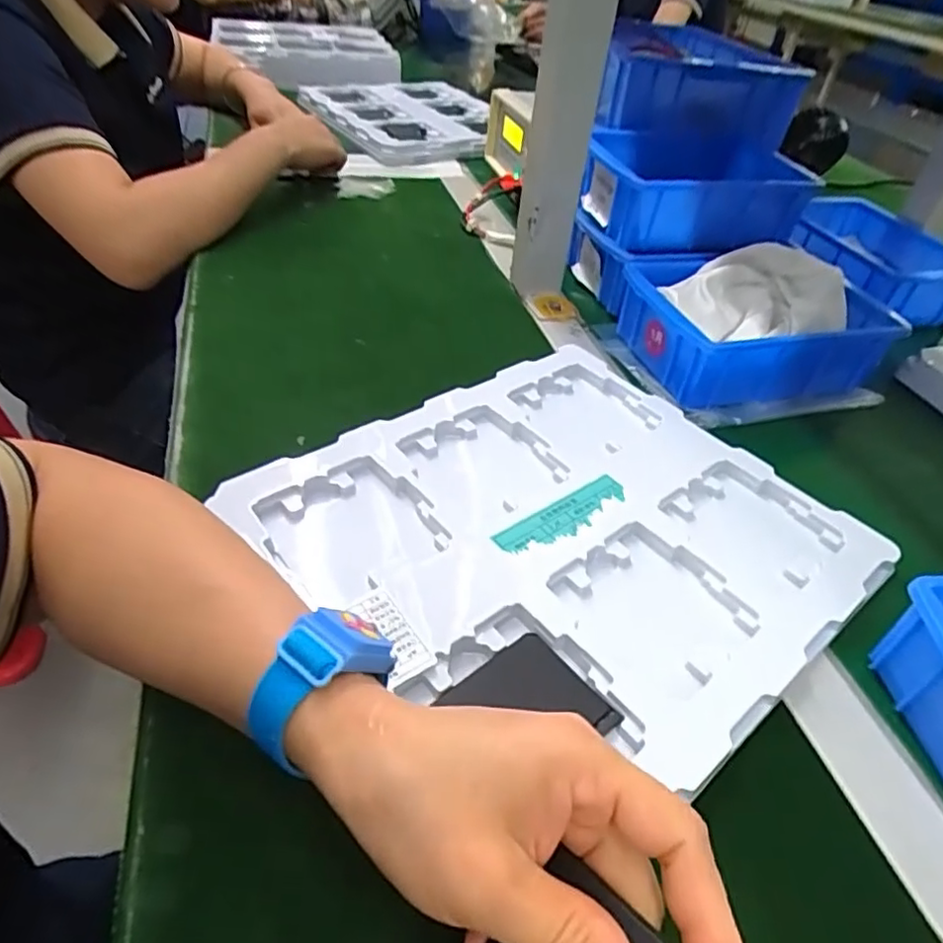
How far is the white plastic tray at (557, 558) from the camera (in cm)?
37.8
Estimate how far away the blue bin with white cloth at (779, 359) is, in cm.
52.8
